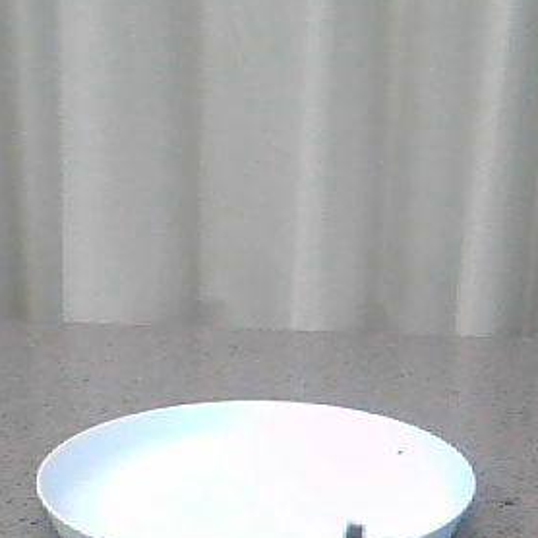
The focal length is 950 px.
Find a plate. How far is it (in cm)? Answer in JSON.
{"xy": [188, 498], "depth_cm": 42.4}
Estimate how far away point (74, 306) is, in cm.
75.2
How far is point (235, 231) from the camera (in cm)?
75.1
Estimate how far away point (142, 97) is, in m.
0.710
